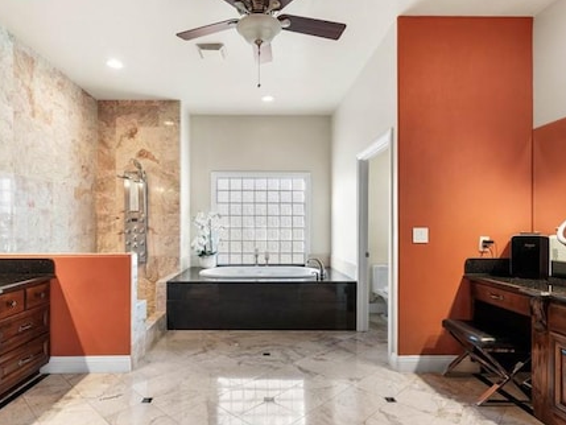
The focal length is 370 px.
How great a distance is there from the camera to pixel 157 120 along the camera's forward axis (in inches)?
197

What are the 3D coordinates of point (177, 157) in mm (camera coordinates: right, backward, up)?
(-1442, -4955, 738)

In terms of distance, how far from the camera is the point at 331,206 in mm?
5827

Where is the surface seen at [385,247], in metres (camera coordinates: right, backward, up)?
(1.44, -5.32, -0.50)

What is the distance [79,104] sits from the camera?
14.5 ft

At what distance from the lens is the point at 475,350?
2861 millimetres

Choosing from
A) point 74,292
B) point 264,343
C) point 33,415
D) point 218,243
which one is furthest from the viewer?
point 218,243

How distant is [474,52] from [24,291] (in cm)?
400

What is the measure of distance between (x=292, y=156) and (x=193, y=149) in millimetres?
1550

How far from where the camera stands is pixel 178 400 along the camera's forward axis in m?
2.51

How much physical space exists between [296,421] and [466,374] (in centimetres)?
165

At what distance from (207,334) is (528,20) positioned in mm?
4199

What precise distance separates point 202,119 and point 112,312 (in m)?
3.56

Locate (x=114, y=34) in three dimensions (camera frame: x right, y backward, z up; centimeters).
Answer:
(-150, -323, 157)

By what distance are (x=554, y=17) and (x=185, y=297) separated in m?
4.24

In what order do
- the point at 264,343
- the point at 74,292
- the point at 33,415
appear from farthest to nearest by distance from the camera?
1. the point at 264,343
2. the point at 74,292
3. the point at 33,415

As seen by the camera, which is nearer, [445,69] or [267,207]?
[445,69]

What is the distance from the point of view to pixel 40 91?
11.7ft

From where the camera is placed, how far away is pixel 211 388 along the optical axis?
271cm

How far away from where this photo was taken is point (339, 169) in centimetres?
530

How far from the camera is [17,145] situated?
127 inches

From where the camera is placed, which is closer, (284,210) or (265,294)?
(265,294)

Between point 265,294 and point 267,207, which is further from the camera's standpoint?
point 267,207
